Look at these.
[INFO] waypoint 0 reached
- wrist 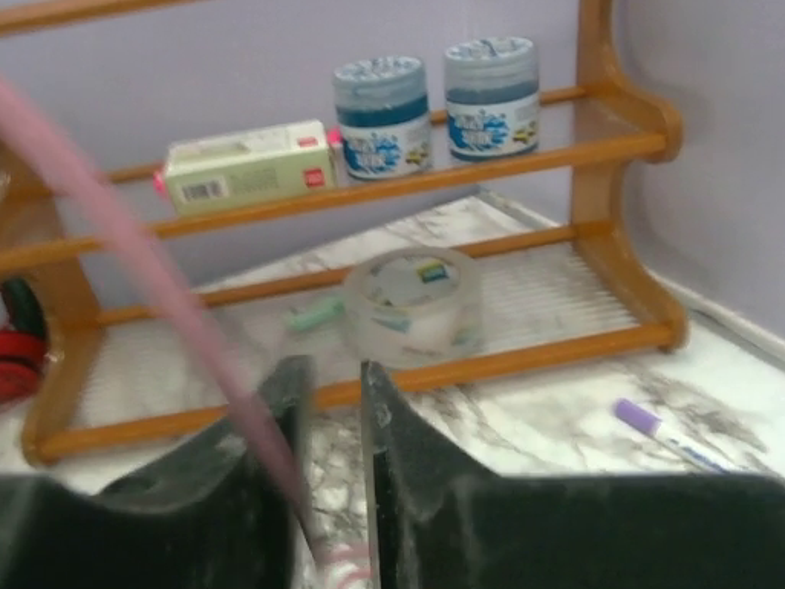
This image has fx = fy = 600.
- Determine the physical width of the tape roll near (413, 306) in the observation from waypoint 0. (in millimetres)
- About 105 millimetres
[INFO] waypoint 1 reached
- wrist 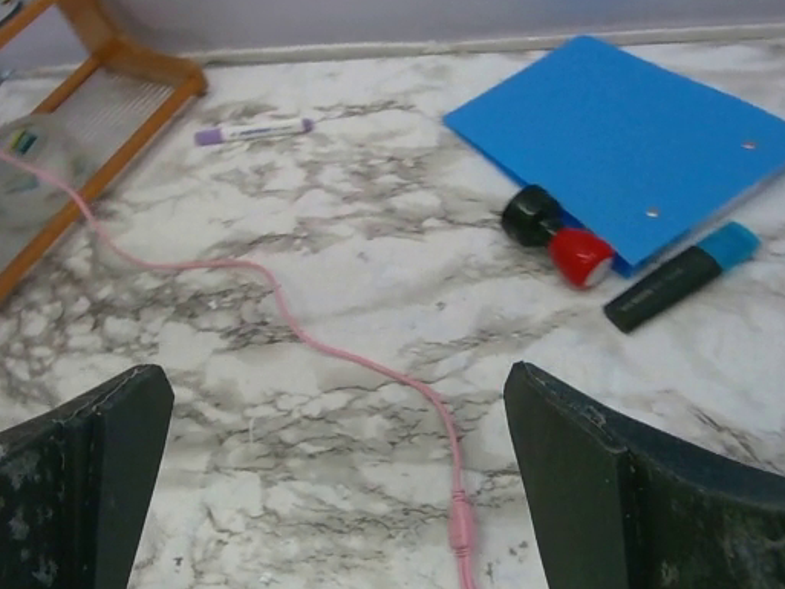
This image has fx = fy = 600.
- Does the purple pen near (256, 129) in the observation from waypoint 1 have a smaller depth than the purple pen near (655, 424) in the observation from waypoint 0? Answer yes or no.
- No
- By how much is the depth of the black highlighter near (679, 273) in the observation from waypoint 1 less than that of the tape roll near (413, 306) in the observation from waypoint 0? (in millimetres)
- 66 millimetres
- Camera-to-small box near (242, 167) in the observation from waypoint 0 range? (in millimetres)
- About 398 millimetres
